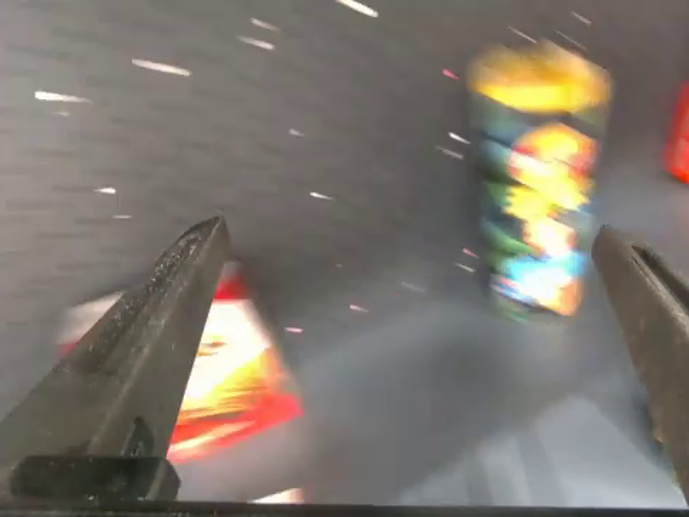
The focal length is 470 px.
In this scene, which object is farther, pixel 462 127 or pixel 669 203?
pixel 669 203

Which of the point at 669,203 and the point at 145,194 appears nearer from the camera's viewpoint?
the point at 145,194

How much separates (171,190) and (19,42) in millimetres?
106

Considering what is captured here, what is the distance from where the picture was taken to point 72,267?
31.8 cm

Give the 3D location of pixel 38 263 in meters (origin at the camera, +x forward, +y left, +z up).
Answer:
(0.310, 0.193, -0.003)

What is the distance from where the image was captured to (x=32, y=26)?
0.245 m

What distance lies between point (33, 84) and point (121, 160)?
0.056 metres

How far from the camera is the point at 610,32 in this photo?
0.350m

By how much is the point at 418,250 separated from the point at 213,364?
7.66 inches

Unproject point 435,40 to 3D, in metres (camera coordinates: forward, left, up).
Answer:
(0.314, -0.063, 0.146)

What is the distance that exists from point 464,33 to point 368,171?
115 millimetres

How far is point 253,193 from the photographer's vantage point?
1.091 ft

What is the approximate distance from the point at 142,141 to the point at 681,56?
1.418 feet

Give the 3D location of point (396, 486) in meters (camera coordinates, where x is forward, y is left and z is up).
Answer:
(0.335, -0.039, -0.165)

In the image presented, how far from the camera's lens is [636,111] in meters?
0.405

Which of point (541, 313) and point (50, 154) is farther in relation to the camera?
point (541, 313)

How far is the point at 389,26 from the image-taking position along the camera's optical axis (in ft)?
0.982

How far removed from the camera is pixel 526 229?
1.192ft

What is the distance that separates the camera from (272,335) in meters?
0.413

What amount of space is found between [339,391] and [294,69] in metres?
0.261

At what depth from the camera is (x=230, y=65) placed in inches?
11.14
